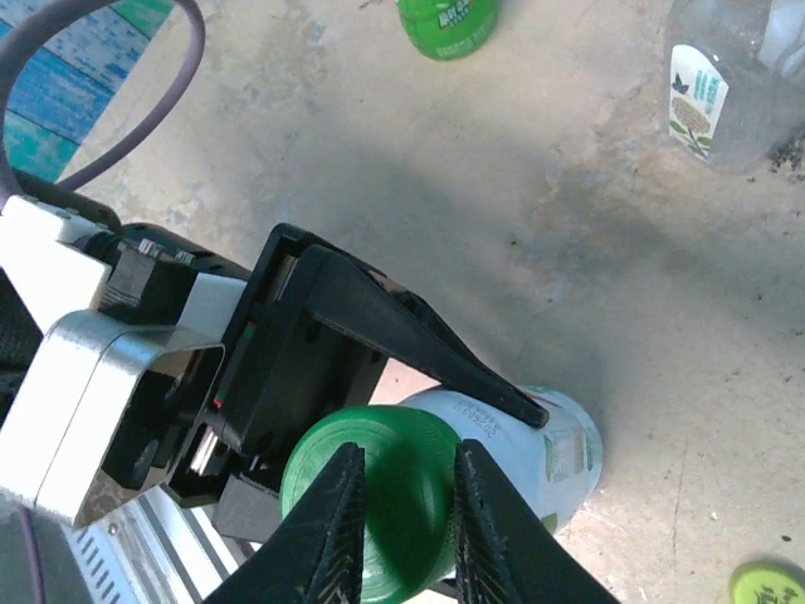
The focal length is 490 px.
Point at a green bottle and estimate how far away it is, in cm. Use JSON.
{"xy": [445, 28], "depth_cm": 33.4}
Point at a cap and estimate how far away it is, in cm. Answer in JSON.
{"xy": [409, 446], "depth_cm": 10.0}
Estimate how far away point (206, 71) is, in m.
0.49
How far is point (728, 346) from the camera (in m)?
0.25
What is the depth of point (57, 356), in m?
0.10
